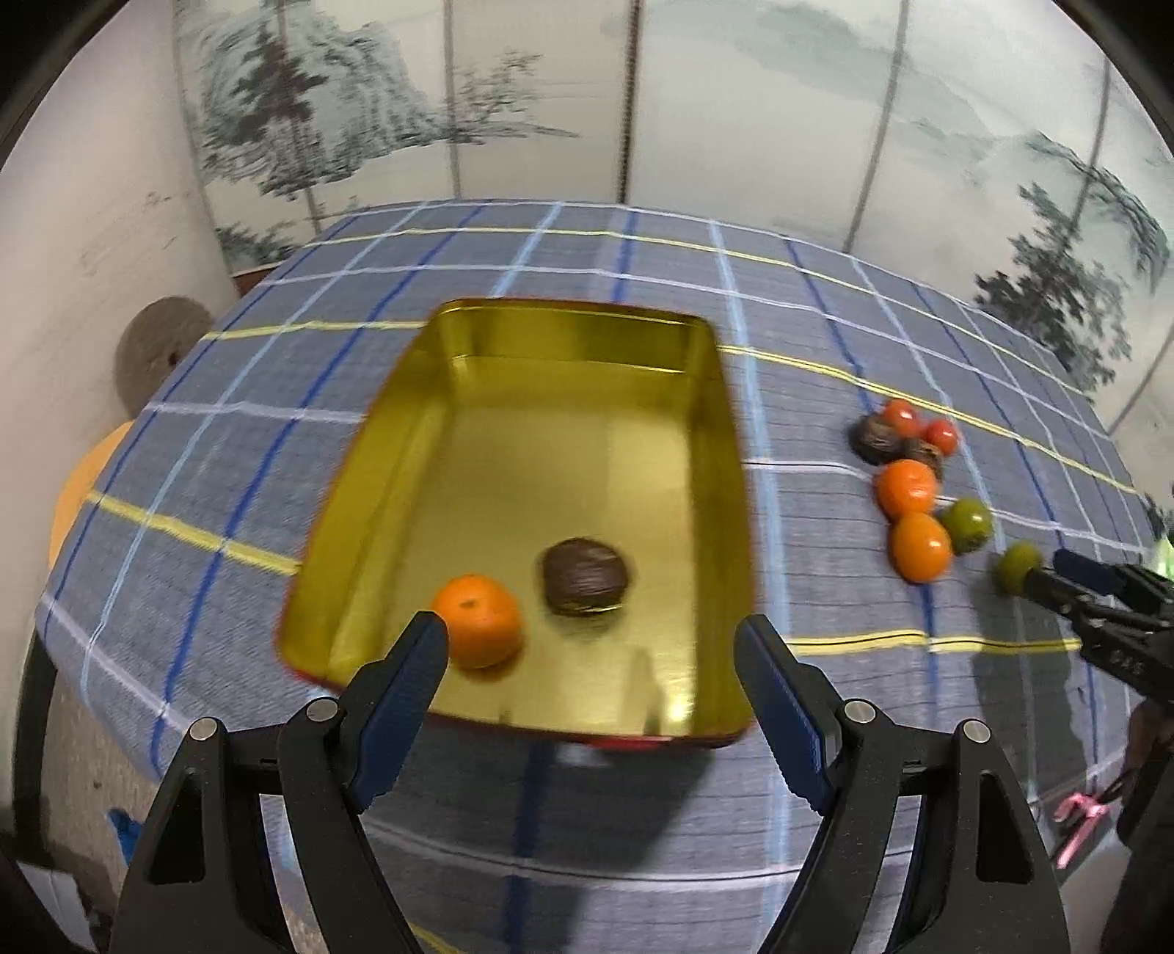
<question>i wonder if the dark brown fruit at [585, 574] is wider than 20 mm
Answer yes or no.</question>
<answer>yes</answer>
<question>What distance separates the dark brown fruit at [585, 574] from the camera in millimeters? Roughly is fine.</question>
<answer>177 mm</answer>
